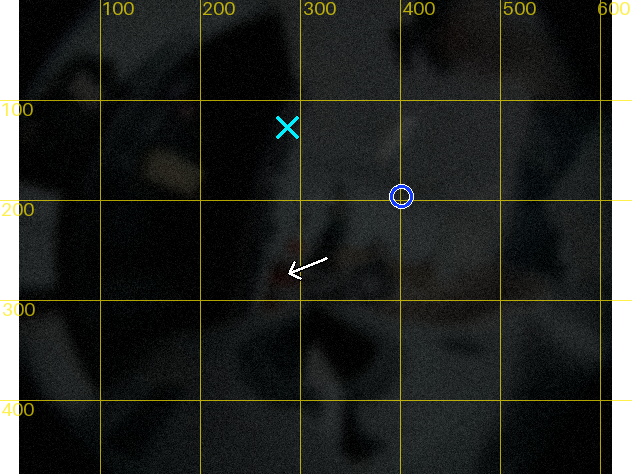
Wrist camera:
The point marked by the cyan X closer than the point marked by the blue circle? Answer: yes
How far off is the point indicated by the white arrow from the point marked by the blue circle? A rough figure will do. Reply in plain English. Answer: 14 feet
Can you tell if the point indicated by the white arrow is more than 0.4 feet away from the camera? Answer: yes
